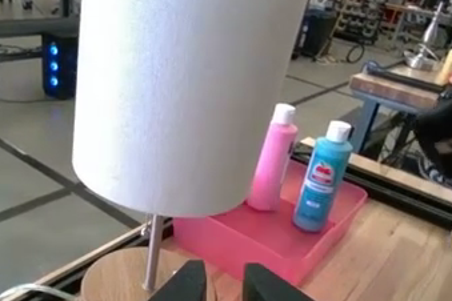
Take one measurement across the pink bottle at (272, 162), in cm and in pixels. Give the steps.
Real size ~ 16.4 cm
Opposite edges: (261, 209), (287, 104)
Apparent size = sqrt((287 - 261)**2 + (209 - 104)**2) = 108 px
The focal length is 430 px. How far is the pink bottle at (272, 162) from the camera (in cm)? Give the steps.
Distance from the camera = focal length * real size / apparent size = 430 * 16.4 / 108 = 65.3 cm
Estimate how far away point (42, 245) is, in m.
1.998
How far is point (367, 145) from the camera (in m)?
2.103
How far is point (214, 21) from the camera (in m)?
0.252
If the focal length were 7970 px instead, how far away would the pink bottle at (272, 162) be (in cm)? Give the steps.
Distance from the camera = focal length * real size / apparent size = 7970 * 16.4 / 108 = 1210.3 cm
